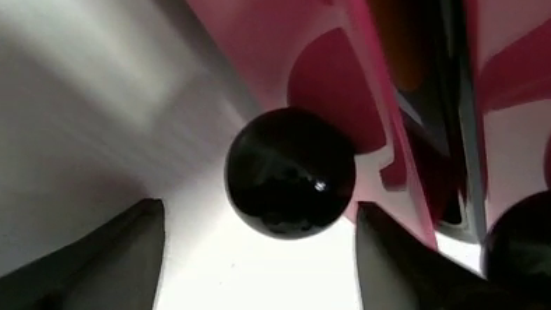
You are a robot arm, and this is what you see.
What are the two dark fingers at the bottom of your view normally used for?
Gripping and holding objects
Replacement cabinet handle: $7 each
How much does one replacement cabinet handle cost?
$7
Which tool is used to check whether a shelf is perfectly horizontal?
A spirit level
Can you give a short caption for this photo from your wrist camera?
Gripper reaching towards a glossy round knob
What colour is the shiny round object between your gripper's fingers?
Black
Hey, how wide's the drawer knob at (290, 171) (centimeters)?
2.9 cm
